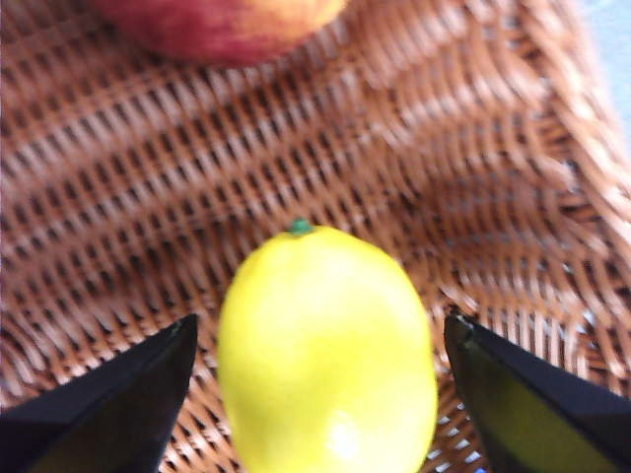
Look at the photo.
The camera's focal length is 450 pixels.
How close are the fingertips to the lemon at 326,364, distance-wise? 30mm
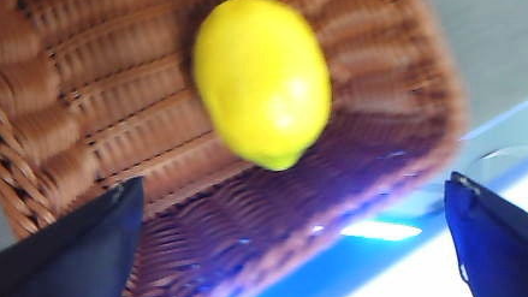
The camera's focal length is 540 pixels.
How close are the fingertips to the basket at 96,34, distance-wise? 160mm
